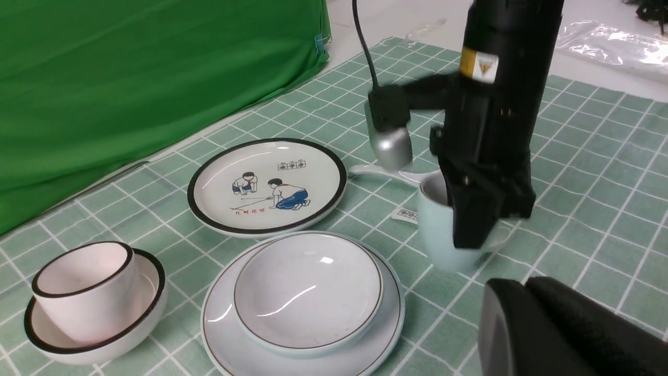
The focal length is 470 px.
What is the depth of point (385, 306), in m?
0.419
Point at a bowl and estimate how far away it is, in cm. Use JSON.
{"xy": [309, 280], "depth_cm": 44.6}
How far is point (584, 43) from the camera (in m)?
0.868
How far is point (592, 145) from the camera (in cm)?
62.9
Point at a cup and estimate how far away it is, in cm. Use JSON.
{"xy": [86, 290], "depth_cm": 35.4}
